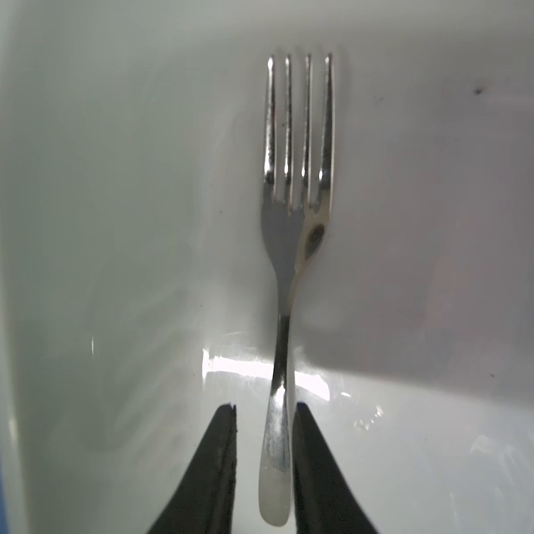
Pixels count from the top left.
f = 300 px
(1) Judging by the picture, is the gripper right of the fork near (296, 219) or left of it?
Solution: left
(2) Would the fingertips overshoot the level of the fork near (296, 219) were the gripper moved 1.9 cm forward along its axis? (Y/N)
Solution: N
